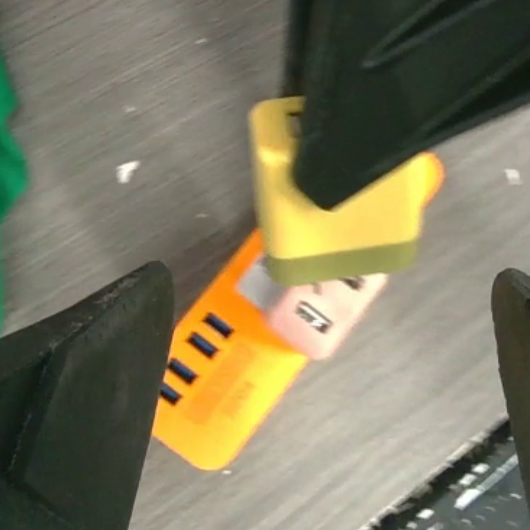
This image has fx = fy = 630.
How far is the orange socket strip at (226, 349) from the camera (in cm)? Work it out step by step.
Actual size ≈ 4.9 cm
Endpoints: (185, 317), (283, 393)
Size in the image = sqrt((283 - 185)^2 + (393 - 317)^2) = 124 px
Distance = focal length * actual size / size in the image = 630 * 4.9 / 124 = 24.9 cm
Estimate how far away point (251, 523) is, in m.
0.27
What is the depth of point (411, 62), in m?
0.12
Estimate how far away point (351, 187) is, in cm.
13.6
